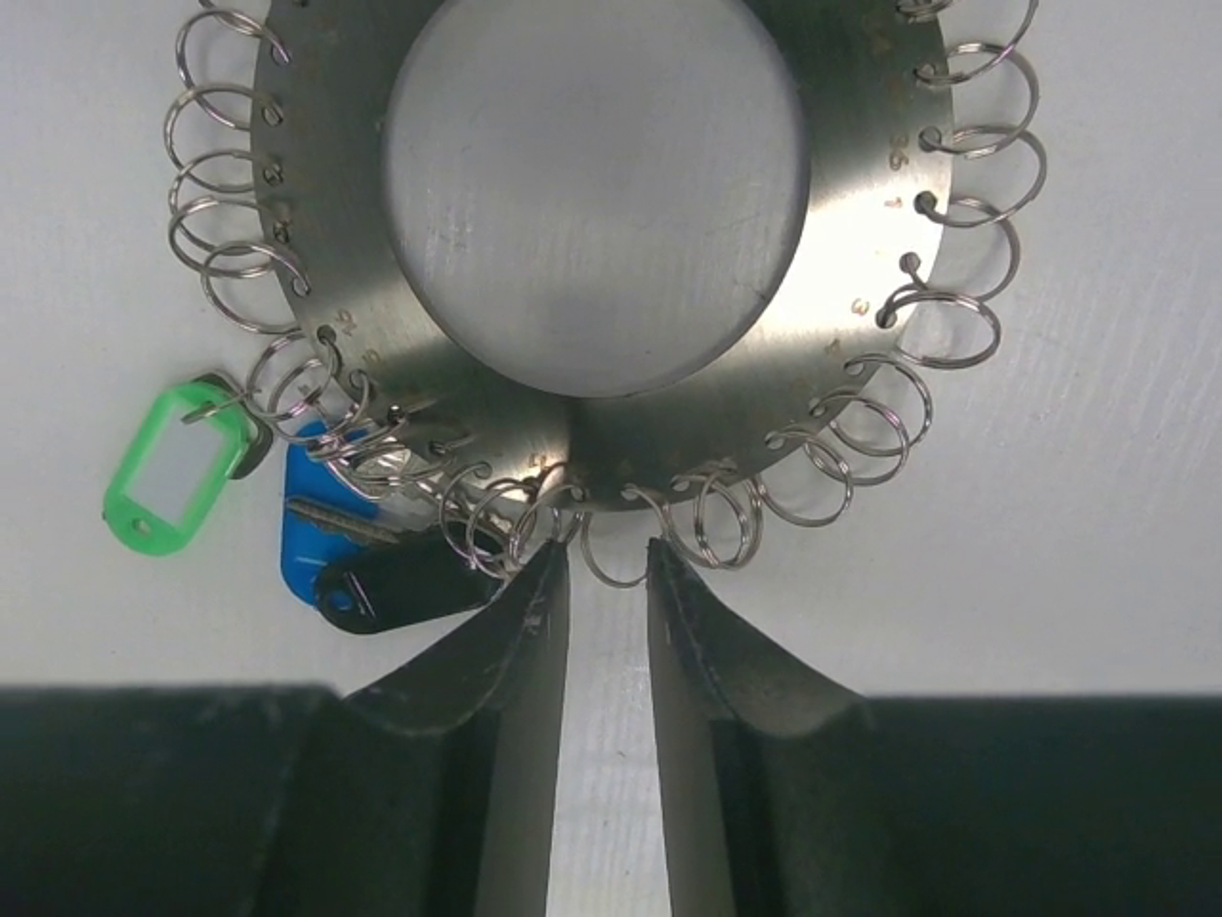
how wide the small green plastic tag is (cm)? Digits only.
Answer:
2
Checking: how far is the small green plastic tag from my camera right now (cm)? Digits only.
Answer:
18
